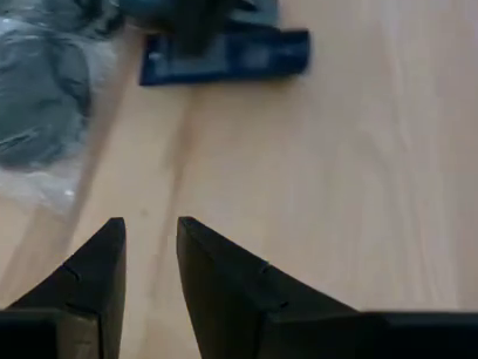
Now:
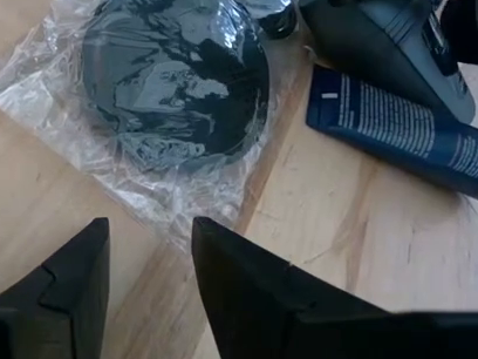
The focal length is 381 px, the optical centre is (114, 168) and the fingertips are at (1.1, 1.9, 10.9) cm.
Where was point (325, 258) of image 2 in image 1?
[155, 173]
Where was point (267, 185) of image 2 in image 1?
[109, 140]
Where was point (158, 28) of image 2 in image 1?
[10, 81]
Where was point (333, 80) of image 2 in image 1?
[154, 43]
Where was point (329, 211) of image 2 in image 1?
[157, 138]
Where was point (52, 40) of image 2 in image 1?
out of view
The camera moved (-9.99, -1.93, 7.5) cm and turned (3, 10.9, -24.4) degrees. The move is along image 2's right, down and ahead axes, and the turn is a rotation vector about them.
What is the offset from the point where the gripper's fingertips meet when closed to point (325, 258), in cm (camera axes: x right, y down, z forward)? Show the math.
Same point in image 1: (155, 173)
Lens distortion: small
With the camera's turn undone = (155, 173) rotated by (-3, -10.9, 24.4) degrees = (75, 194)
Shift in x = 75 - 325 = -250 px
Pixels from centre = 75 - 114 = -39 px
Depth = (focal length · move right - pixels from centre · move ahead) / shift = (381 · (-9.99) - (-39) · 7.5) / (-250) = (-3806.19 - (-292.5)) / (-250) = -3513.69 / (-250) = 14.1 cm
Right of the camera = (x - centre x) · depth / focal length = (325 - 114) · 14.1 / 381 = 7.8 cm
Down from the camera = (y - centre y) · depth / focal length = (258 - 168) · 14.1 / 381 = 3.3 cm
From the fingertips = (right, down, depth) - fingertips = (7.8, 3.3, 14.1) - (1.1, 1.9, 10.9) = (6.7, 1.4, 3.2) cm
If I closed now, would that point be between the fingertips? no
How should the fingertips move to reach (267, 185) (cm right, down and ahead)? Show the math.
Same point in image 1: (109, 140)
Lens distortion: small
With the camera's turn undone = (109, 140) rotated by (-3, -10.9, 24.4) degrees = (46, 144)
Shift in x = 46 - 267 = -221 px
Pixels from centre = 46 - 114 = -68 px
Depth = (focal length · move right - pixels from centre · move ahead) / shift = (381 · (-9.99) - (-68) · 7.5) / (-221) = (-3806.19 - (-510)) / (-221) = -3296.19 / (-221) = 14.9 cm
Right of the camera = (x - centre x) · depth / focal length = (267 - 114) · 14.9 / 381 = 6.0 cm
Down from the camera = (y - centre y) · depth / focal length = (185 - 168) · 14.9 / 381 = 0.7 cm
From the fingertips = (right, down, depth) - fingertips = (6.0, 0.7, 14.9) - (1.1, 1.9, 10.9) = (4.9, -1.2, 4.0) cm
If I closed now, would that point be between the fingertips? no
